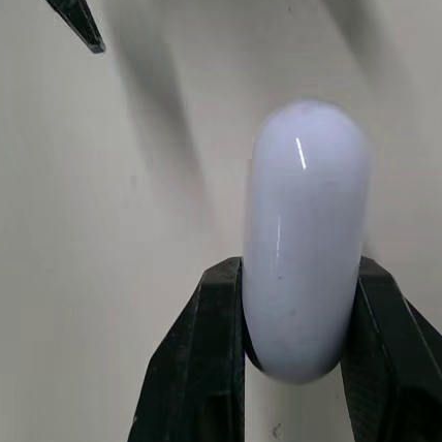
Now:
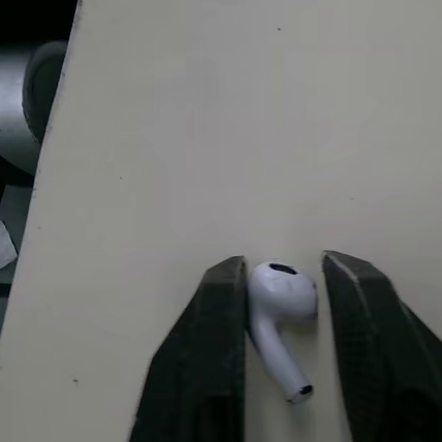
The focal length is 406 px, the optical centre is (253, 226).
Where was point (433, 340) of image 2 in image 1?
on the gripper
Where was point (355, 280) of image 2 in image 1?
on the gripper
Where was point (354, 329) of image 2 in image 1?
on the gripper
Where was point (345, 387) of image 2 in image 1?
on the gripper
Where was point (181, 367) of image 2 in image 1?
on the gripper
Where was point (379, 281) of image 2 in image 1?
on the gripper
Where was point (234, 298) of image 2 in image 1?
on the gripper
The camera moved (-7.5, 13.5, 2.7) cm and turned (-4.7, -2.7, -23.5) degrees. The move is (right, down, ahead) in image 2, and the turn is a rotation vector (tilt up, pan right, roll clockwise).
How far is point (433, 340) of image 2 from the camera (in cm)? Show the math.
Same point in image 1: it moves with the camera, so can't triangulate
Estimated depth ~ 6.9 cm
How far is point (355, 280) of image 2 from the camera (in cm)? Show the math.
Same point in image 1: it moves with the camera, so can't triangulate
Estimated depth ~ 7.8 cm
